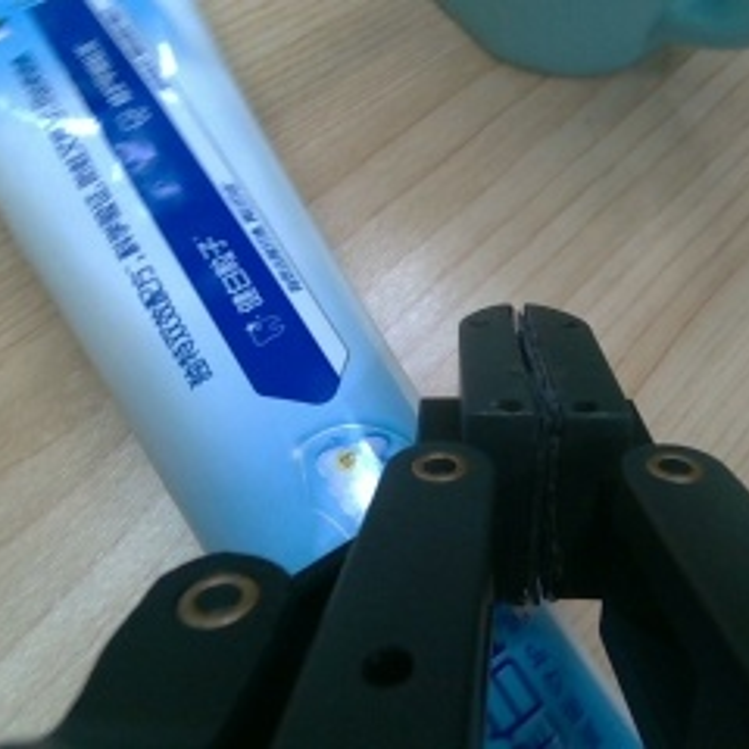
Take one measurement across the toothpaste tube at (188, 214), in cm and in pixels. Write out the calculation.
True size ≈ 4.1 cm
Edge pixels: (57, 300), (274, 159)
Size in the image = √((274 − 57)² + (300 − 159)²) = 259 px
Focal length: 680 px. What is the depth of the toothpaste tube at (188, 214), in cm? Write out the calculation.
Distance from the camera = focal length × true size / size in the image = 680 × 4.1 / 259 = 10.8 cm
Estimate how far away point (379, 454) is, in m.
0.09
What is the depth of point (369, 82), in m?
0.15
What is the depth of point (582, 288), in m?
0.14
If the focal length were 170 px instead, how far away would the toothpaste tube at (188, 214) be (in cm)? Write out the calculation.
Distance from the camera = focal length × true size / size in the image = 170 × 4.1 / 259 = 2.7 cm
